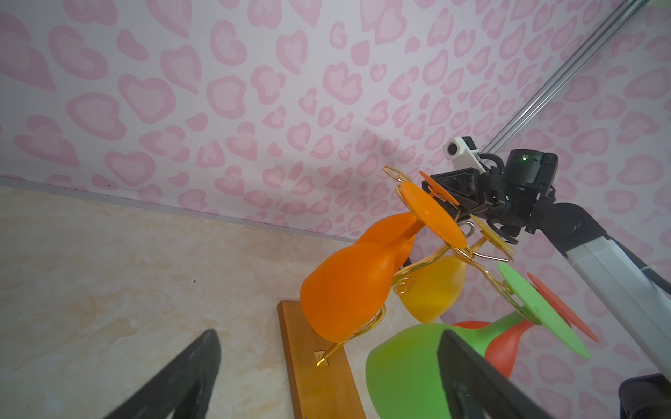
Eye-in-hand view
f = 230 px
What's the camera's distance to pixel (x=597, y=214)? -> 615 mm.
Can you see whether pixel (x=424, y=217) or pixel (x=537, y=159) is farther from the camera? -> Pixel (x=537, y=159).
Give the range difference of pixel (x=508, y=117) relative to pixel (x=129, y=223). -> 343 mm.
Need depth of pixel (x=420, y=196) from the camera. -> 229 mm.
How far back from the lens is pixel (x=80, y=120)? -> 363 mm.
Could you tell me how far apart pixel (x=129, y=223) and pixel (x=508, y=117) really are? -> 1043 mm.
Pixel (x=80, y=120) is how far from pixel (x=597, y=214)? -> 1131 mm.
